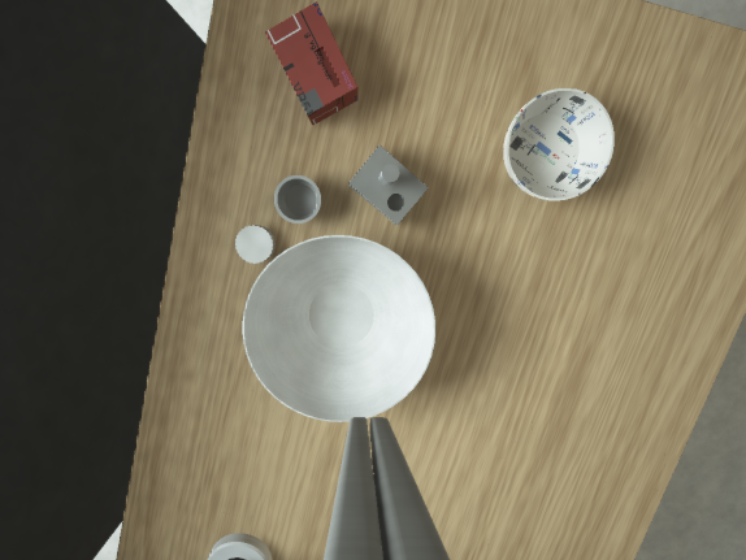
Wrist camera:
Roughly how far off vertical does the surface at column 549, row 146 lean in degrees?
90°.
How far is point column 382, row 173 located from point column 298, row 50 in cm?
16.3cm.
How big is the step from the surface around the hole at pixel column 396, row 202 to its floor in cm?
1.5cm.
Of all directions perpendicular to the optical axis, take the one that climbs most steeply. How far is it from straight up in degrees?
81°.
